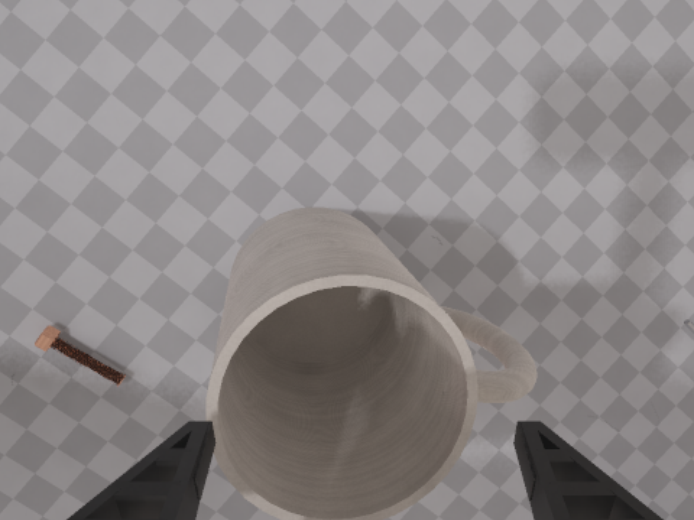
In terms of distance to the camera, between point (440,341) and point (64,13) the larger belongs to point (64,13).
A straight line from point (648,48) to the bolt at (75,354) would be 28.2 cm long.
The camera depth at the bolt at (75,354) is 25.5 cm.
The distance from the camera to the mug at (344,374) is 25.6 cm.
Seen from the camera, of point (336,239) and point (648,48) the further one is point (648,48).
When point (336,327) and point (58,68) are compared by distance to the camera, the closer is point (58,68).
The estimated depth of point (177,101) from the camera is 24.2 cm.
The estimated distance from the mug at (344,374) to point (58,68) is 16.7 cm.
